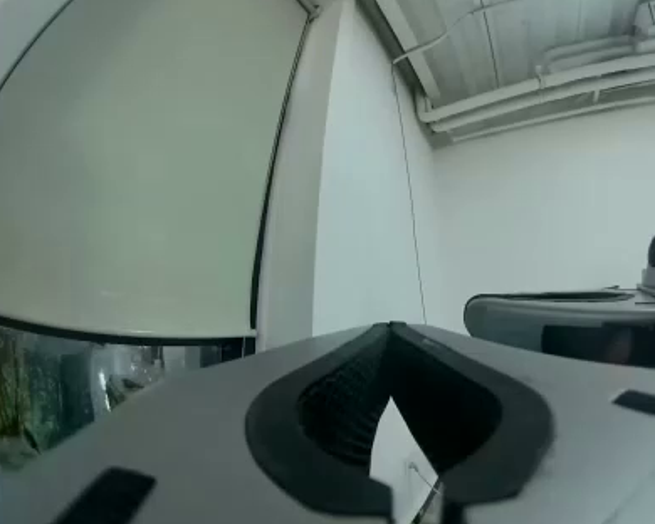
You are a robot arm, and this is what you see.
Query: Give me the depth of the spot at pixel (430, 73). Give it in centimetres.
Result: 129.3
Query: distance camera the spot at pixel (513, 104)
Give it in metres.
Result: 1.240
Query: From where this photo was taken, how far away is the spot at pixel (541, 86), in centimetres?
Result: 101.2
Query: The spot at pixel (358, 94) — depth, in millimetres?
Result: 879
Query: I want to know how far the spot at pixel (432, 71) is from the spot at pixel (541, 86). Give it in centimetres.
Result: 79.4
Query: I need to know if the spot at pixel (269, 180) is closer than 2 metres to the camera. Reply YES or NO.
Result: YES.
